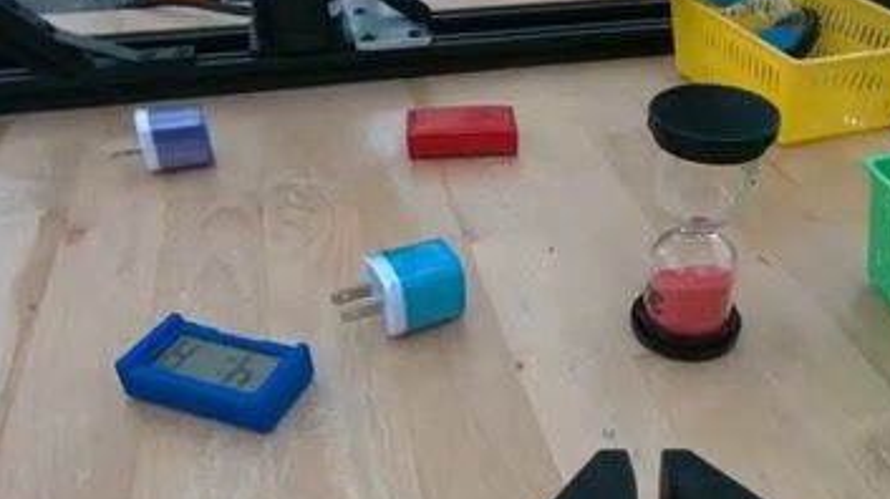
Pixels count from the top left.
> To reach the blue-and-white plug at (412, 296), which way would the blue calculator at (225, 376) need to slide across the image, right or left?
right
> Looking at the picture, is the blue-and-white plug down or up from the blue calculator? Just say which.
up
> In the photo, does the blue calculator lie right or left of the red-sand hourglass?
left
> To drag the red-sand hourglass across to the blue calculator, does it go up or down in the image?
down
